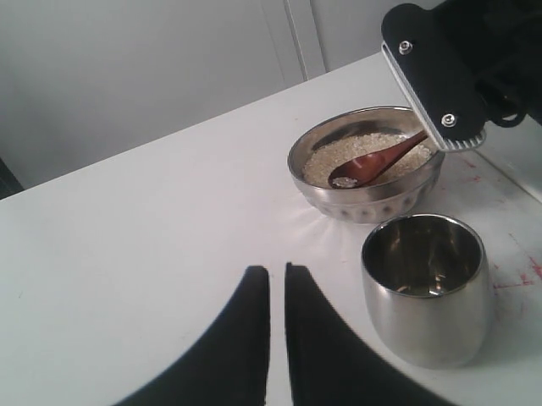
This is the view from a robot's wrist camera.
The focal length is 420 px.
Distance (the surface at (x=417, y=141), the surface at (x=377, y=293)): 17.7 cm
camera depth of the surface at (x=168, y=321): 45.6 cm
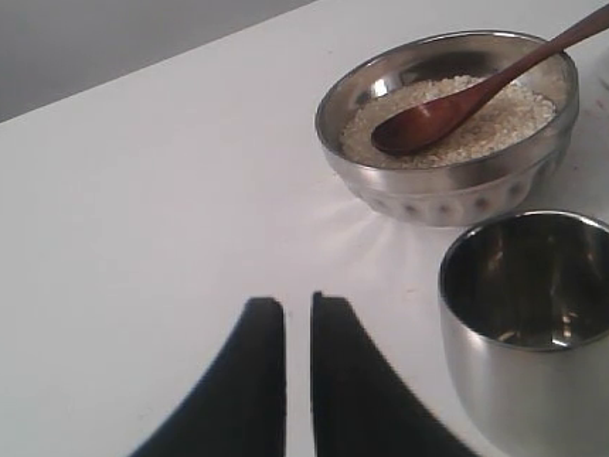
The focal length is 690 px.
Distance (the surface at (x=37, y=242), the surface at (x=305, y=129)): 24.0 cm
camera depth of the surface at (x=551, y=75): 43.4 cm
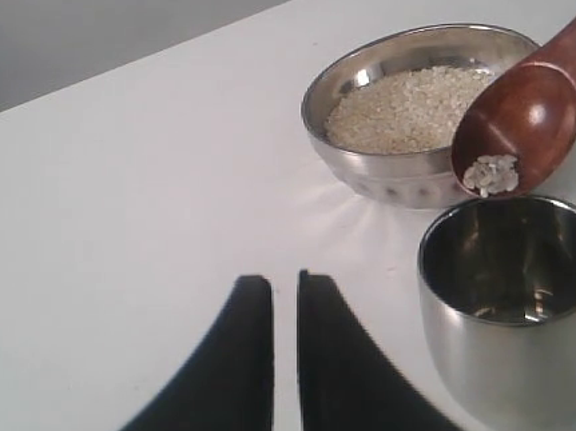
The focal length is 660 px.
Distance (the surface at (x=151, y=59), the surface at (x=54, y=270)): 31.9 cm
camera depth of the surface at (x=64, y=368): 45.7 cm
